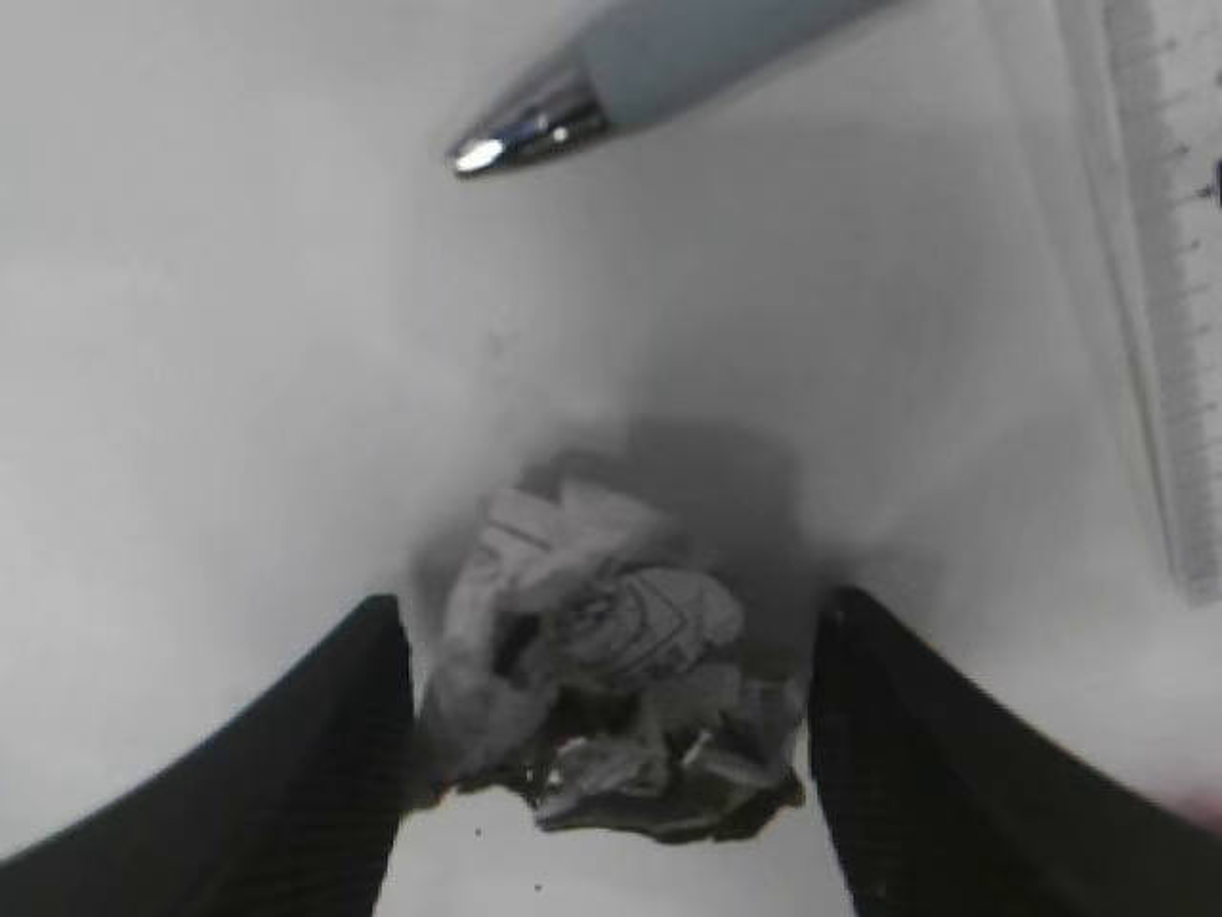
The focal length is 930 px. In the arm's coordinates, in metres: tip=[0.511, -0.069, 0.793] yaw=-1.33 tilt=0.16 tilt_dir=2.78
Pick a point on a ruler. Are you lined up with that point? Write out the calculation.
Ruler: at (1165, 287)
Where the gripper would land: (605, 619)
Error right in the image ≈ 0.057 m
Error up in the image ≈ 0.047 m
Image right, in the arm's axes = (cos(yaw), sin(yaw)) = (cos(-1.33), sin(-1.33)) = (0.238, -0.971)
Image up, in the arm's axes = (-sin(yaw), cos(yaw)) = (0.971, 0.238)
Move = error right · image right + error up · image up = 0.057 · (0.238, -0.971) + 0.047 · (0.971, 0.238) = (0.059, -0.044) m
New position = tip + move = (0.511, -0.069) + (0.059, -0.044) = (0.570, -0.113) m
Length of the move = √(0.059² + (-0.044)²) = 0.074 m
Lined up (within 0.02 m)? 0.074 ≥ 0.02, so no
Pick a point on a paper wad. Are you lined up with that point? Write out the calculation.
Paper wad: at (608, 690)
Where the gripper would land: (605, 619)
Error right in the image ≈ 0.001 m
Error up in the image ≈ 0.006 m (measured parallel to the ground, though from here the point appears below the landing spot)
Image right, in the arm's axes = (cos(yaw), sin(yaw)) = (cos(-1.33), sin(-1.33)) = (0.238, -0.971)
Image up, in the arm's axes = (-sin(yaw), cos(yaw)) = (0.971, 0.238)
Move = error right · image right + error up · image up = 0.001 · (0.238, -0.971) + 0.006 · (0.971, 0.238) = (0.006, 0.000) m
New position = tip + move = (0.511, -0.069) + (0.006, 0.000) = (0.517, -0.069) m
Length of the move = √(0.006² + 0.000²) = 0.006 m
Lined up (within 0.02 m)? 0.006 < 0.02, so yes
